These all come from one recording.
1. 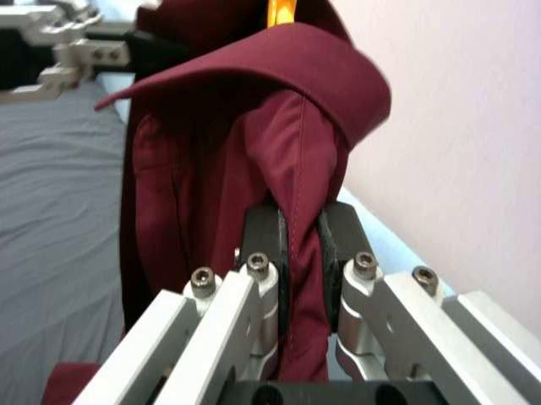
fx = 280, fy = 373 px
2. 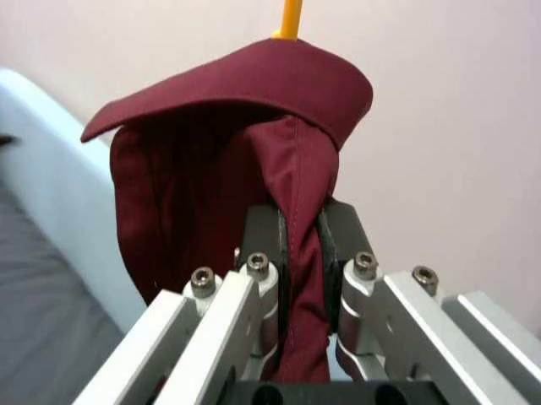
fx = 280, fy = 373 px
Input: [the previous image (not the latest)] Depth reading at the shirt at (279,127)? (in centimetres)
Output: 12.3 cm.
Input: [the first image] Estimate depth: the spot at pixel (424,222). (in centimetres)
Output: 55.9 cm.
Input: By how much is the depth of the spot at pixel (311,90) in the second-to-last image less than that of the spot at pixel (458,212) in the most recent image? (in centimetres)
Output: 41.9 cm.
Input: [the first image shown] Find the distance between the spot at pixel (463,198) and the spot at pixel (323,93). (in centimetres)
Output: 51.0 cm.
